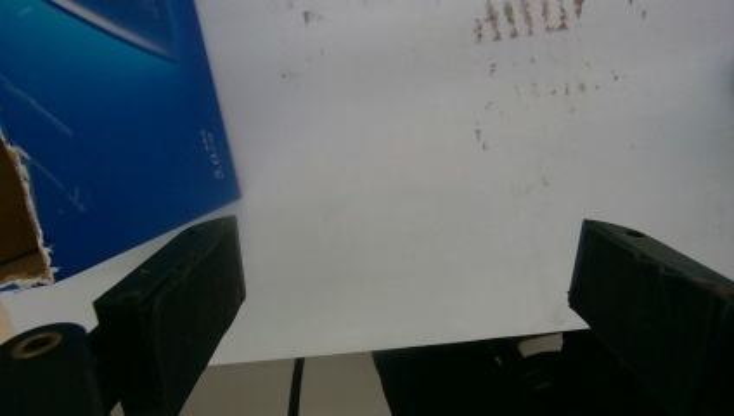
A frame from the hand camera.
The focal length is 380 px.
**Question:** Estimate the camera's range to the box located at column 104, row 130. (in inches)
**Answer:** 6.2 in

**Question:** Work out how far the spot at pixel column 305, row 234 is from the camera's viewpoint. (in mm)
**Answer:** 288 mm

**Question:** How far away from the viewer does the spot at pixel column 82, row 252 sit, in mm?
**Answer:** 137 mm

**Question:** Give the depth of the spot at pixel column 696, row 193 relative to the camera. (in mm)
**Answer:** 267 mm

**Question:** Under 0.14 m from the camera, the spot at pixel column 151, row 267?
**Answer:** yes

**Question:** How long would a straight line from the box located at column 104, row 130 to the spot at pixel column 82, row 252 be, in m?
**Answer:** 0.053 m

